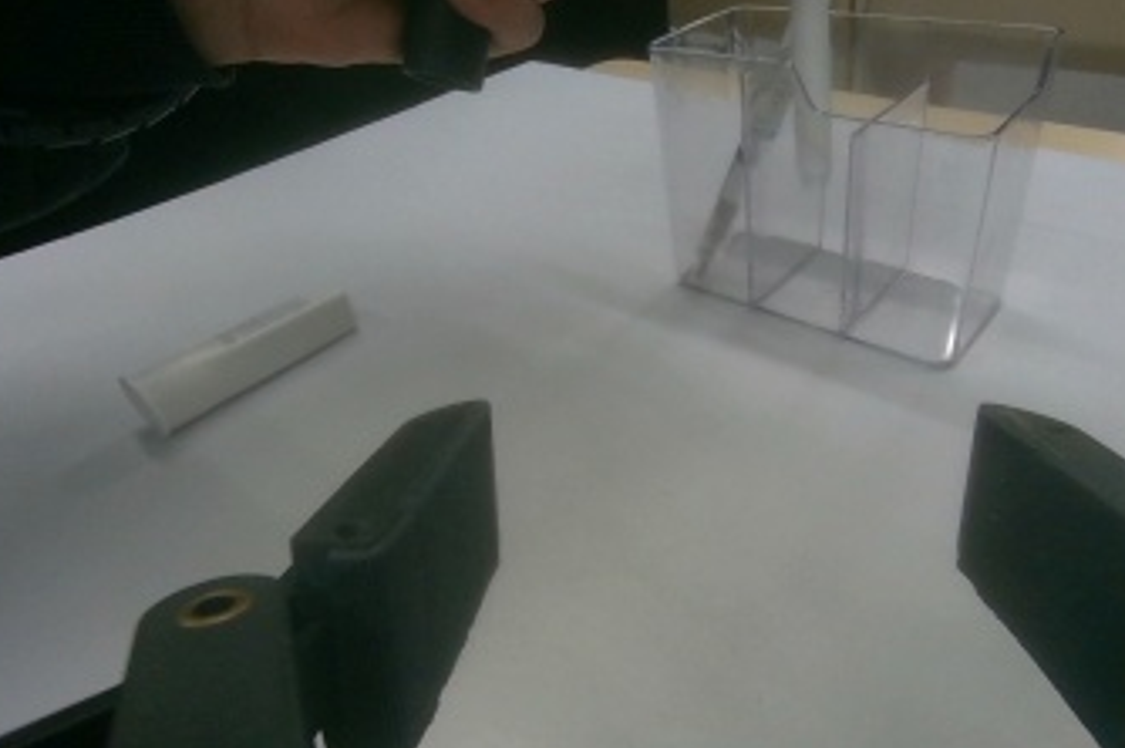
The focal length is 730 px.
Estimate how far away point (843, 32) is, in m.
0.277
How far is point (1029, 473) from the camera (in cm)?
8.4
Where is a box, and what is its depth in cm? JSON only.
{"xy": [850, 153], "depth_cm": 23.6}
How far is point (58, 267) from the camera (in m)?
0.404
